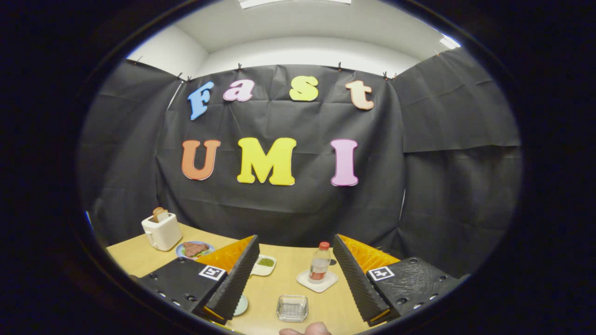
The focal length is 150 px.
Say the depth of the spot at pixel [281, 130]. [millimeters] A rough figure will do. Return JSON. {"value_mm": 855}
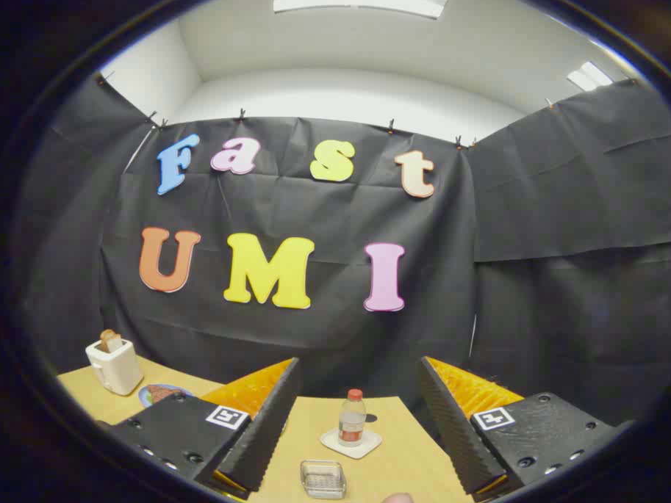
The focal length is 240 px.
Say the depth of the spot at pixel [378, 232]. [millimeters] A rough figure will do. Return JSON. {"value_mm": 959}
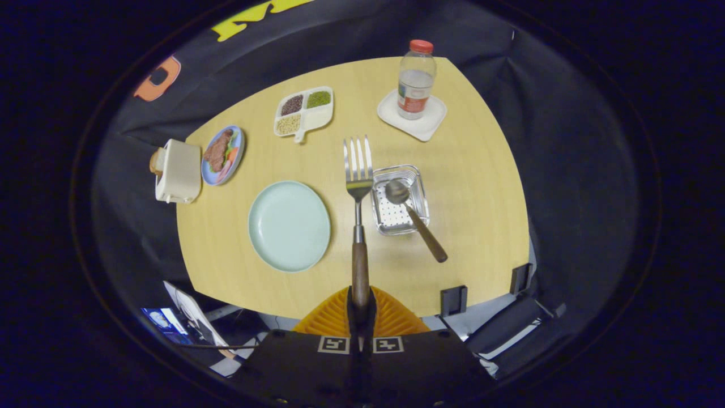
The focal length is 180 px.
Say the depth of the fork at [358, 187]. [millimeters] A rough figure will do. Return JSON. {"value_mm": 153}
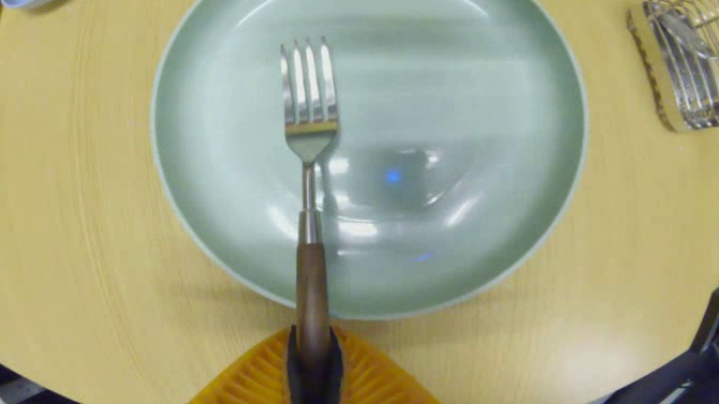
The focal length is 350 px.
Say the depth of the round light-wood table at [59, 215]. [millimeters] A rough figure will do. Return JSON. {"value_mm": 167}
